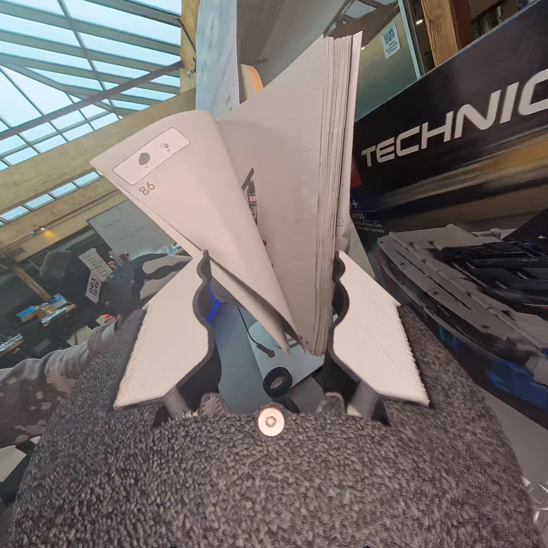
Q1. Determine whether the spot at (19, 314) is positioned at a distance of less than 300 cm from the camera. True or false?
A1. False

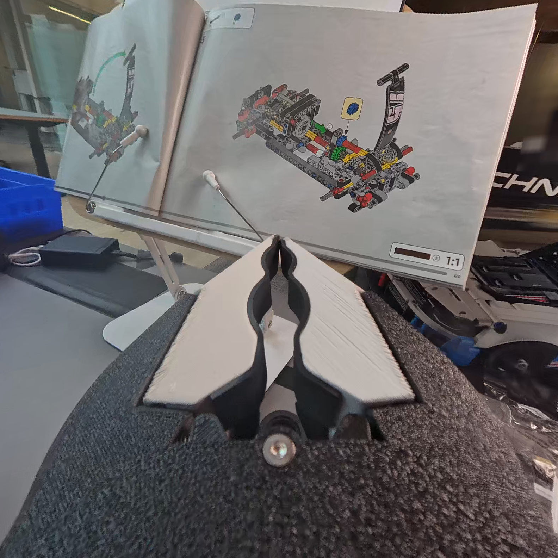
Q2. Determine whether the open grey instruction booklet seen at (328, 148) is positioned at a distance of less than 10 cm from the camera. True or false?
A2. False

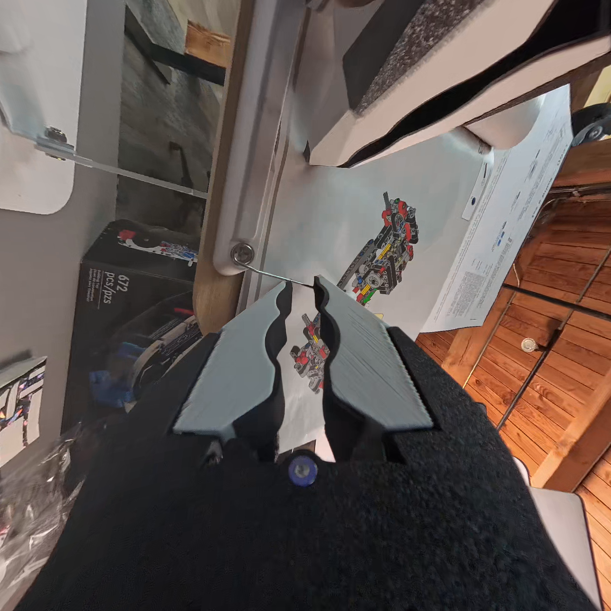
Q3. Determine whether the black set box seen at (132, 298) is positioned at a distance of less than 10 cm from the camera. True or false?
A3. False

